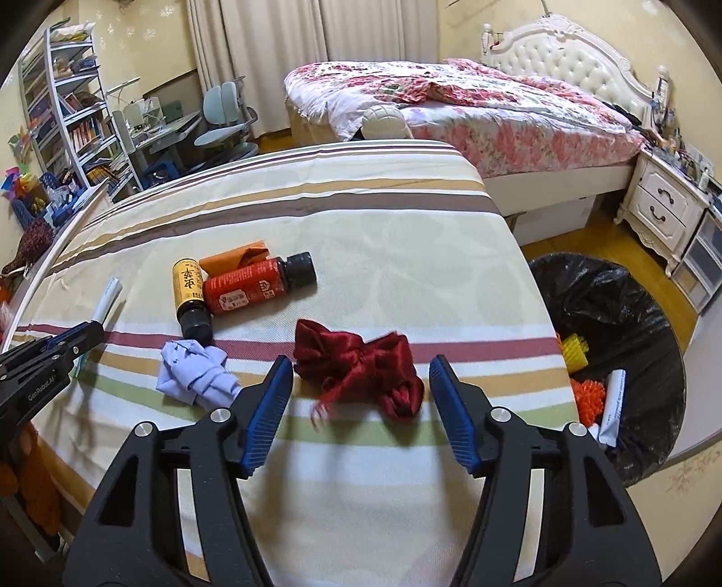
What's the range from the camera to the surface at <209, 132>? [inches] 72.3 inches
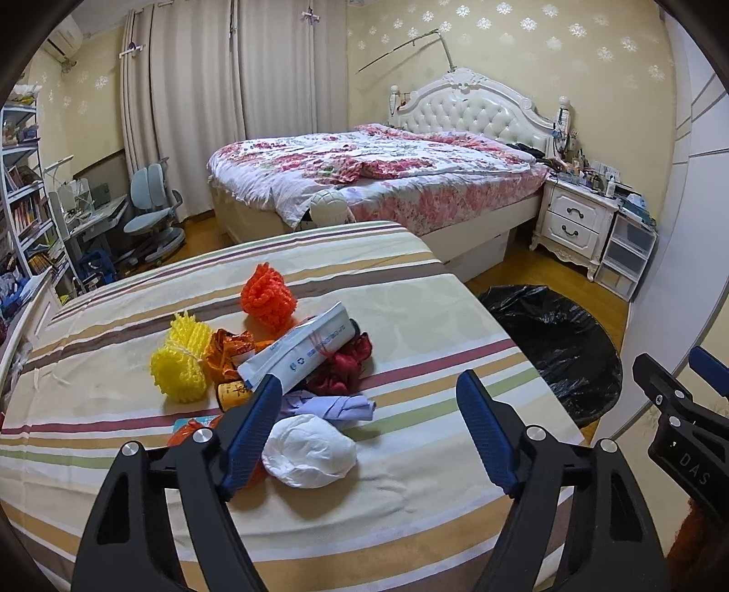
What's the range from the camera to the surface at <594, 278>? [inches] 55.9 inches
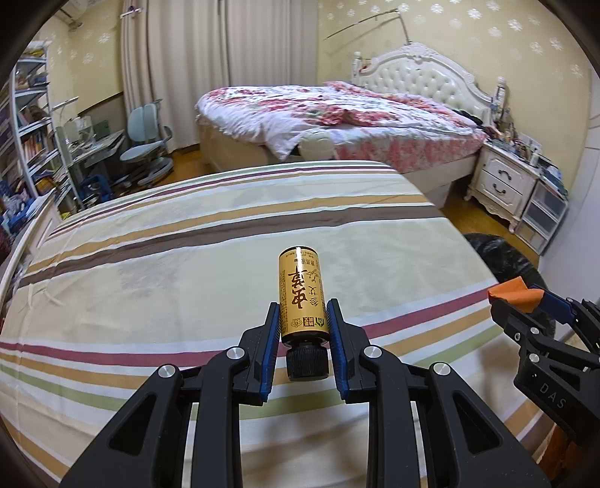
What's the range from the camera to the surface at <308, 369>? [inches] 3.7 inches
